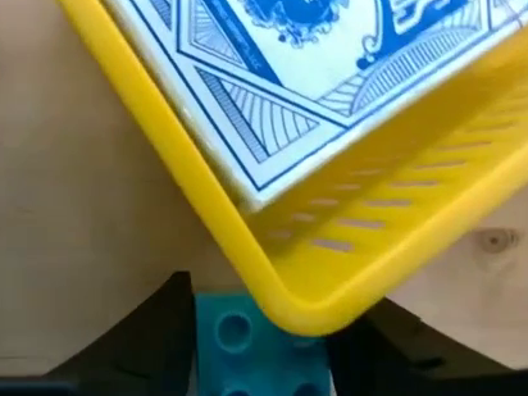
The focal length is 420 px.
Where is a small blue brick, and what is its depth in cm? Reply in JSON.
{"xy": [264, 378], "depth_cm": 9.0}
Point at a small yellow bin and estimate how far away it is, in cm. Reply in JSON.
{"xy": [337, 241], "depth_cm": 7.5}
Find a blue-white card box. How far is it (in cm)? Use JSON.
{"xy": [290, 62], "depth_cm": 8.0}
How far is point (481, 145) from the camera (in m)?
0.077
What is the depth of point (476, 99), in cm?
10.2
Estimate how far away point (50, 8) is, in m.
0.113
